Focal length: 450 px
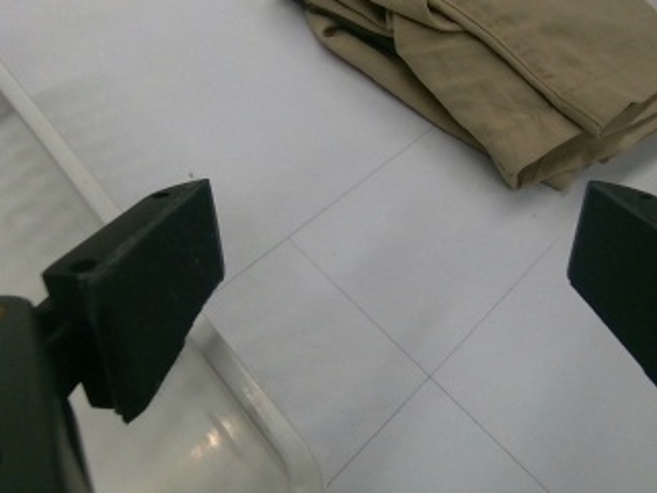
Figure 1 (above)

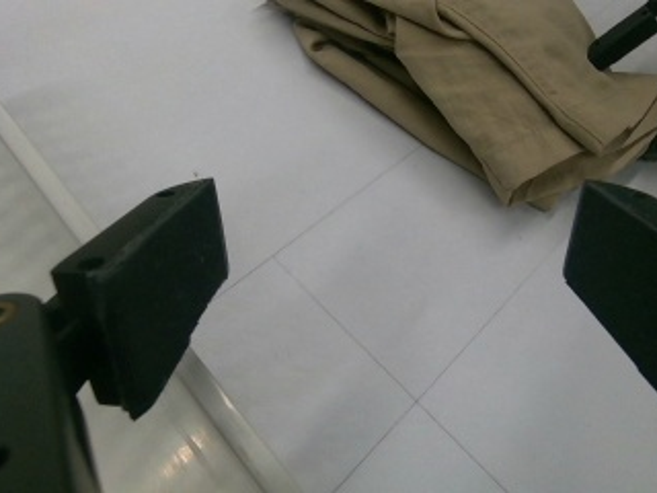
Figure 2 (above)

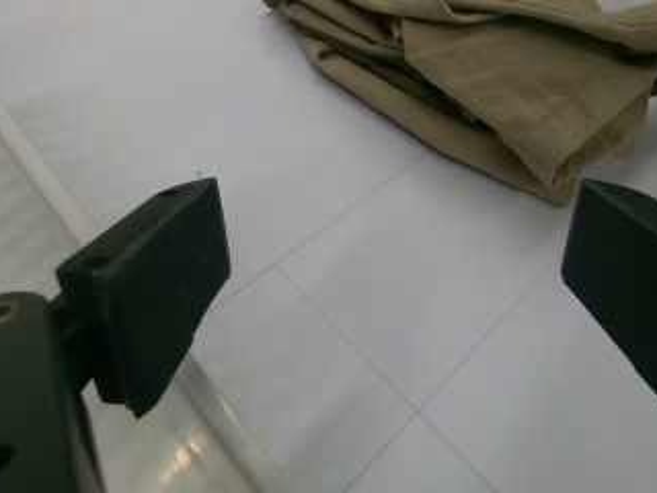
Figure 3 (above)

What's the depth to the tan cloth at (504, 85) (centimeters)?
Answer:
21.3 centimetres
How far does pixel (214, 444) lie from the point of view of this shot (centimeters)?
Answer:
17.1 centimetres
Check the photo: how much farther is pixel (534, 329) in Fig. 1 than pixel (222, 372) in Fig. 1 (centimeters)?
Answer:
8.5 centimetres
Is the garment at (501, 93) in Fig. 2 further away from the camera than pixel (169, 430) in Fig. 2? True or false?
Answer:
true
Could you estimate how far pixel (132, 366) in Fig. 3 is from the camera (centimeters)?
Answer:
7.5 centimetres
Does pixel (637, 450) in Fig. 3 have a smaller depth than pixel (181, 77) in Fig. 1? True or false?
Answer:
true
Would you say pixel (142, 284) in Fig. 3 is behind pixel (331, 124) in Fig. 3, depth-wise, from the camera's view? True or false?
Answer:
false
